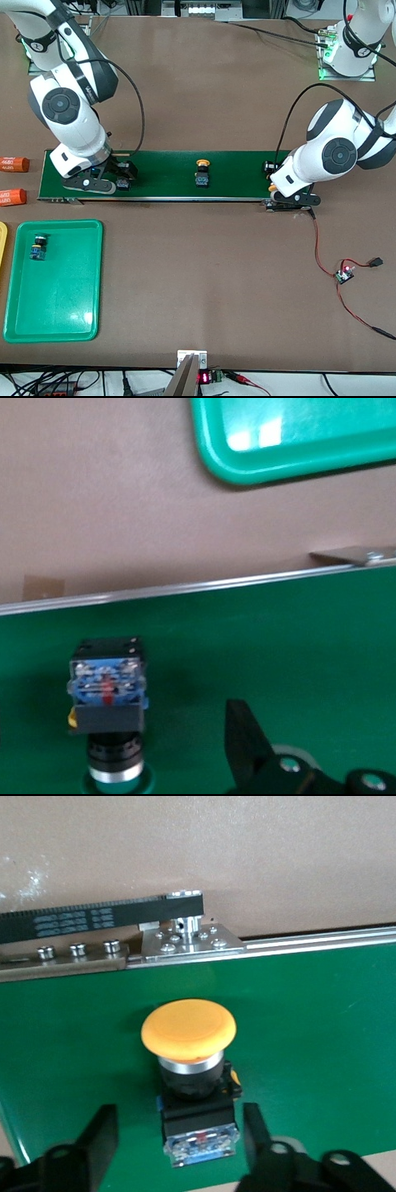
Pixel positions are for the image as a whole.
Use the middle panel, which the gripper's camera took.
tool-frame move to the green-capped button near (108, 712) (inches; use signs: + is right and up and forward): (-0.1, -0.1, 0.2)
